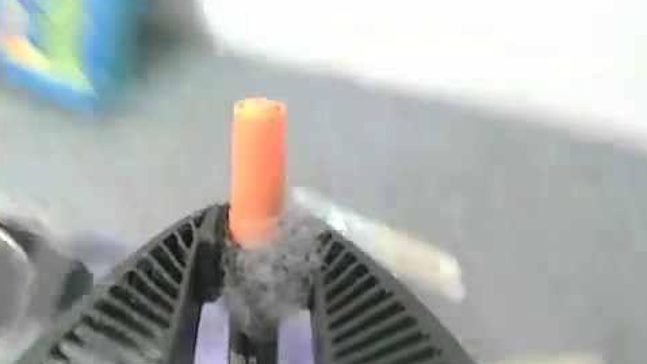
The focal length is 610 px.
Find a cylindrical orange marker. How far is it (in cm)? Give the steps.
Location: (259, 152)
Opposite edges: (256, 247), (260, 98)
Size in the image = √((260 − 256)² + (247 − 98)²) = 149 px
Real size ≈ 2.9 cm
Depth = focal length × real size ÷ size in the image = 610 × 2.9 ÷ 149 = 11.9 cm
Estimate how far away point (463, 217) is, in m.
0.460
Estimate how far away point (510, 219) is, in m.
0.452
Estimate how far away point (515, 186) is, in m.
0.476
